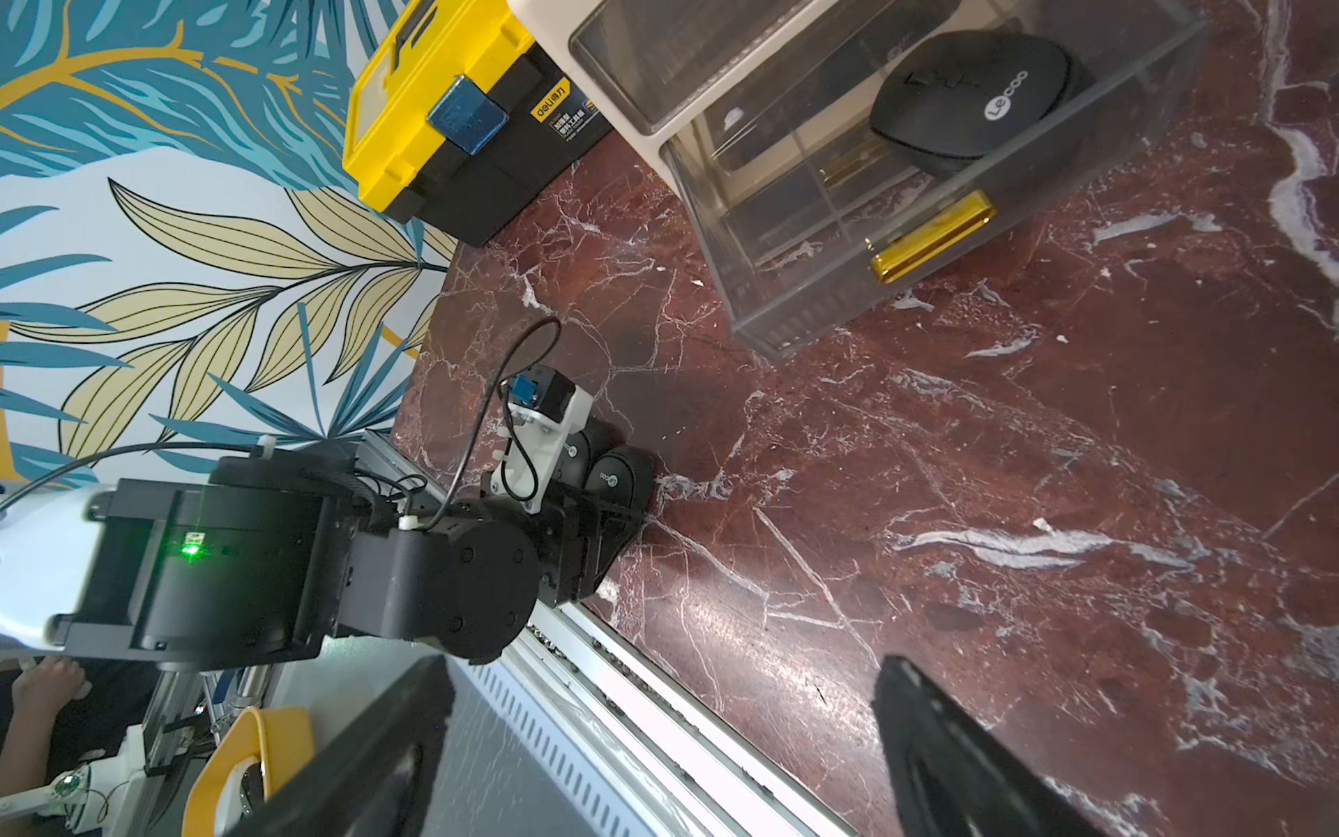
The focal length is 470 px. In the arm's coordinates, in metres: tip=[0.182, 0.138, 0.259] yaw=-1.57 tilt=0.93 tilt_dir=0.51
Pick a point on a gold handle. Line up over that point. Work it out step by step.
Gold handle: at (969, 213)
Going straight down, the gripper lands at: (880, 611)
Error right in the picture: about 0.076 m
Error up in the picture: about 0.154 m
Picture right, in the arm's axes = (cos(yaw), sin(yaw)) = (cos(-1.57), sin(-1.57)) = (0.001, -1.000)
Picture up, in the arm's axes = (-sin(yaw), cos(yaw)) = (1.000, 0.001)
Move = error right * picture right + error up * picture up = 0.076 * (0.001, -1.000) + 0.154 * (1.000, 0.001) = (0.154, -0.076) m
Target = tip + move = (0.182, 0.138) + (0.154, -0.076) = (0.336, 0.062) m
Length of the move = sqrt(0.154^2 + (-0.076)^2) = 0.172 m
Lined up to begin with (within 0.02 m)? 0.172 >= 0.02, so no
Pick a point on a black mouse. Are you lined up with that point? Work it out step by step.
Black mouse: at (973, 85)
Going straight down, the gripper lands at: (880, 611)
Error right in the picture: about 0.089 m
Error up in the picture: about 0.221 m
Picture right, in the arm's axes = (cos(yaw), sin(yaw)) = (cos(-1.57), sin(-1.57)) = (0.001, -1.000)
Picture up, in the arm's axes = (-sin(yaw), cos(yaw)) = (1.000, 0.001)
Move = error right * picture right + error up * picture up = 0.089 * (0.001, -1.000) + 0.221 * (1.000, 0.001) = (0.221, -0.089) m
Target = tip + move = (0.182, 0.138) + (0.221, -0.089) = (0.403, 0.049) m
Length of the move = sqrt(0.221^2 + (-0.089)^2) = 0.238 m
Lined up (within 0.02 m)? 0.238 >= 0.02, so no
